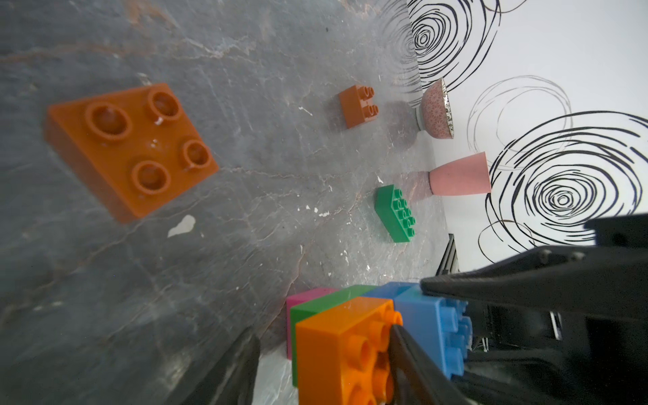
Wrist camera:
Q1. In the end effector's frame, what displacement reaches the brown brick at column 129, row 147?
(a) left: 6 centimeters, then up: 7 centimeters, then forward: 0 centimeters (b) left: 6 centimeters, then down: 7 centimeters, then forward: 0 centimeters (c) right: 6 centimeters, then up: 7 centimeters, then forward: 0 centimeters (d) right: 6 centimeters, then down: 7 centimeters, then forward: 0 centimeters
A1. a

Q2. Relative to my fingertips, how far to the side is the loose green brick at column 392, row 213?
(a) right: 8 centimeters (b) left: 8 centimeters
A2. a

Q3. Tell me whether the jaws would still fall short of the loose green brick at column 392, row 213 once pushed 8 centimeters along their axis.
(a) No (b) Yes
A3. b

